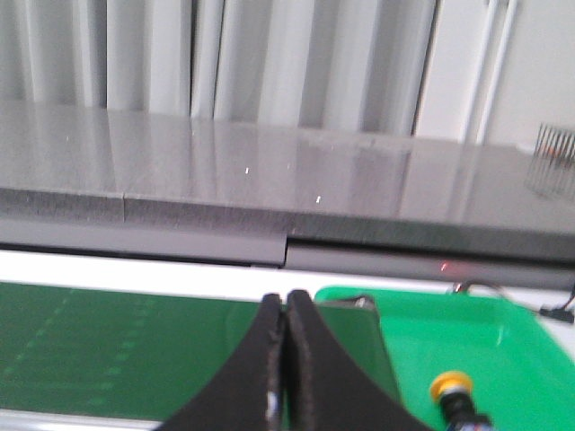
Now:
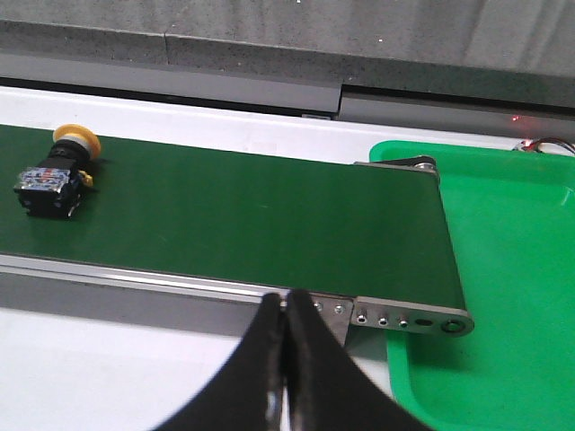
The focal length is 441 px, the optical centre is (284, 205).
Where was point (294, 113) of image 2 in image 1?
[243, 263]
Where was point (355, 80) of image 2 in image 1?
[298, 232]
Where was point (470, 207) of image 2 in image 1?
[415, 347]
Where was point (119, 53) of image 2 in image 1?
[77, 213]
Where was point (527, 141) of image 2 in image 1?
[458, 284]
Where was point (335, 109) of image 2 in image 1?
[282, 259]
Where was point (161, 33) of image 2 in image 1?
[120, 195]
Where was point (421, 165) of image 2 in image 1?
[361, 303]
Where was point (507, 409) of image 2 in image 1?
out of view
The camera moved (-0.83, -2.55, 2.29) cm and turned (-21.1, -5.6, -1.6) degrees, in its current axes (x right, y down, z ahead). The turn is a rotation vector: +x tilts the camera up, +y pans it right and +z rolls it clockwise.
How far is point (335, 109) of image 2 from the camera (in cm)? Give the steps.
In image 1: (282, 259)
Lens distortion: small
Without the rotation = (282, 259) rotated by (21.1, 5.6, 1.6) degrees = (327, 94)
Parallax in y = 94 - 109 = -15 px
Pixels from centre = 94 - 205 = -111 px
Depth = (focal length * move down - pixels from centre * move ahead) / parallax = (441 * (-2.55) - (-111) * 2.29) / (-15) = (-1124.55 - (-254.19)) / (-15) = -870.36 / (-15) = 58.0 cm
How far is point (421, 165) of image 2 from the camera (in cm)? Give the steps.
In image 1: (361, 303)
Lens distortion: small
Without the rotation = (361, 303) rotated by (21.1, 5.6, 1.6) degrees = (405, 142)
Parallax in y = 142 - 165 = -23 px
Pixels from centre = 142 - 205 = -63 px
Depth = (focal length * move down - pixels from centre * move ahead) / parallax = (441 * (-2.55) - (-63) * 2.29) / (-23) = (-1124.55 - (-144.27)) / (-23) = -980.28 / (-23) = 42.6 cm
